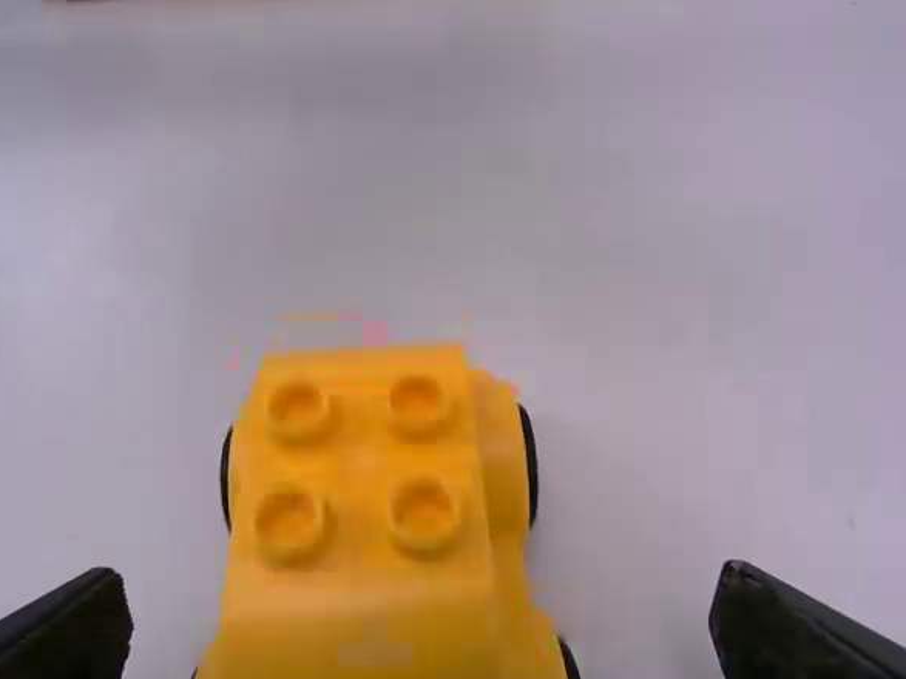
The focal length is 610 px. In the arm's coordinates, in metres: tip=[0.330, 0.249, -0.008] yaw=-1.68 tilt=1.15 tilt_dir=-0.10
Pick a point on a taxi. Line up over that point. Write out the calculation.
Taxi: pixel (368, 573)
Where the gripper would land: (418, 599)
Gap right in the picture ~ -0.006 m
Gap up in the picture ~ -0.004 m
Picture right, in the arm's axes = (cos(yaw), sin(yaw)) = (cos(-1.68), sin(-1.68)) = (-0.109, -0.994)
Picture up, in the arm's axes = (-sin(yaw), cos(yaw)) = (0.994, -0.109)
Move = gap right * picture right + gap up * picture up = -0.006 * (-0.109, -0.994) + (-0.004) * (0.994, -0.109) = (-0.003, 0.006) m
Target = tip + move = (0.330, 0.249) + (-0.003, 0.006) = (0.327, 0.255) m
Distance to move = sqrt((-0.003)**2 + 0.006**2) = 0.007 m
Lined up already (within 0.02 m)? 0.007 < 0.02, so yes
